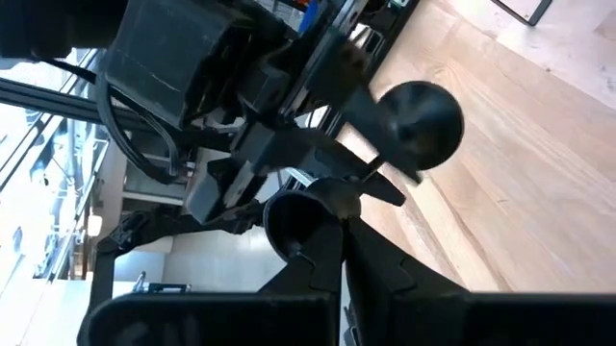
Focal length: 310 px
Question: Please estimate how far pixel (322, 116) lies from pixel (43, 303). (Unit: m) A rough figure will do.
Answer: They're about 4.44 m apart.

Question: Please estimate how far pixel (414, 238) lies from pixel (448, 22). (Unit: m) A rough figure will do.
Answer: They're about 0.35 m apart.

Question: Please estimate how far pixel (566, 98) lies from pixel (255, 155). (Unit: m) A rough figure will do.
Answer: They're about 0.35 m apart.

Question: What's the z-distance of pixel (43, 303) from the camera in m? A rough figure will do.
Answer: Estimated at 3.55 m.

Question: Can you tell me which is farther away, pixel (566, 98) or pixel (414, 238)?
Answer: The farther one is pixel (414, 238).

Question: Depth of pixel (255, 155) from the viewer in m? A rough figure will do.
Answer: Close to 0.17 m.

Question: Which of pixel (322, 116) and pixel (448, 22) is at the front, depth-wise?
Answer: Looks like pixel (448, 22).

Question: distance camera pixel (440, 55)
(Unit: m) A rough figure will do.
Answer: I'd estimate 0.50 m.

